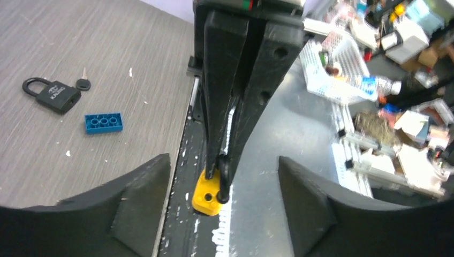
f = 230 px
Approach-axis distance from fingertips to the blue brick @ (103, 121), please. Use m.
Still 0.218 m.

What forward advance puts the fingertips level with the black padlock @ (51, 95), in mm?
Something like 238 mm.

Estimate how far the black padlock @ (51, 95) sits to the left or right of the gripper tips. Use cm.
Roughly 31.9 cm left.

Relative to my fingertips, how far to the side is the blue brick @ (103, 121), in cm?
About 23.8 cm left.

